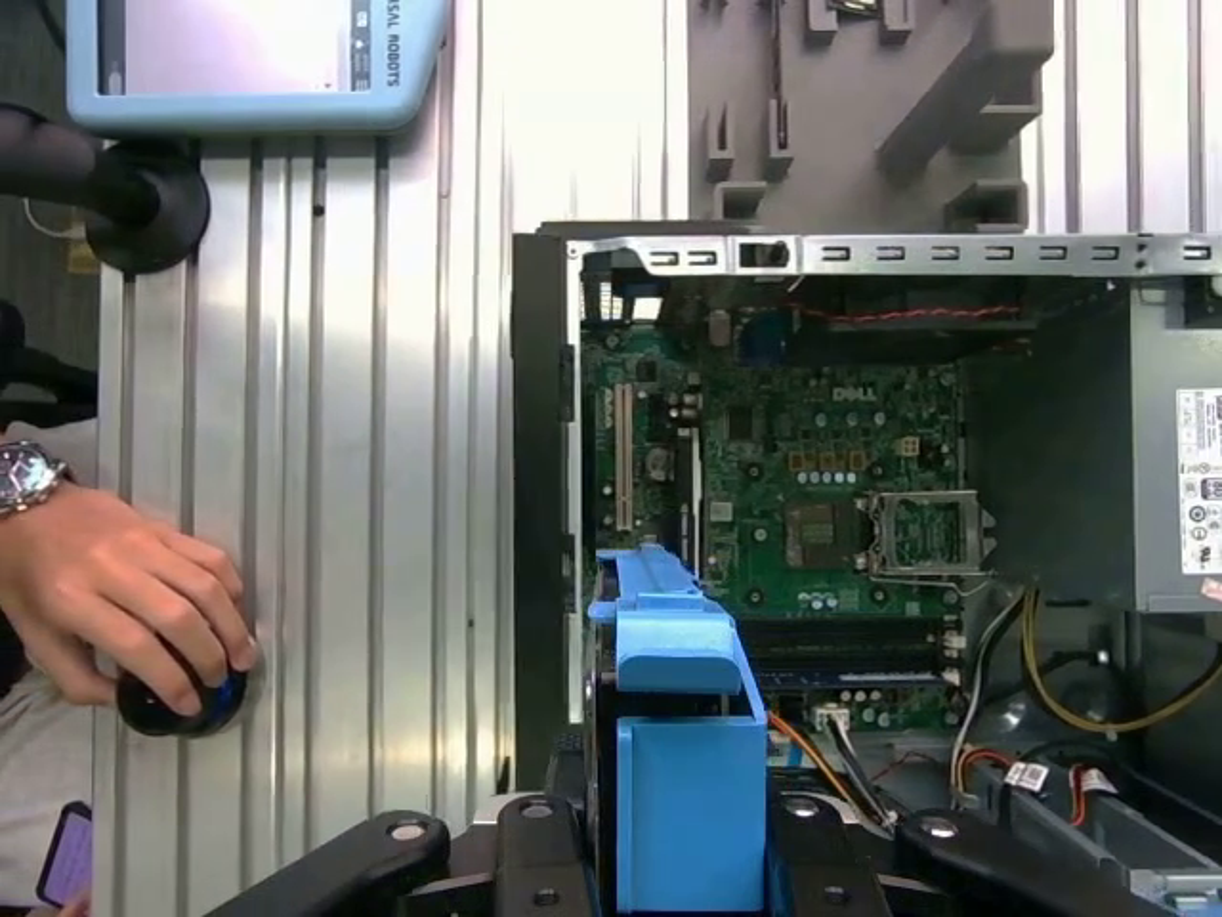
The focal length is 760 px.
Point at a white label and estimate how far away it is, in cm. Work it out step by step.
Pixel: (1198, 405)
Opposite edges: (1199, 390), (1199, 574)
Size in pixels = 574 - 390 = 184 px
Actual size ≈ 7.7 cm
Depth = focal length · actual size / size in pixels = 760 · 7.7 / 184 = 31.8 cm
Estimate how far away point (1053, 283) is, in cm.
31.5
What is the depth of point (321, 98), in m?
0.445
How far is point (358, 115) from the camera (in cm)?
44.5
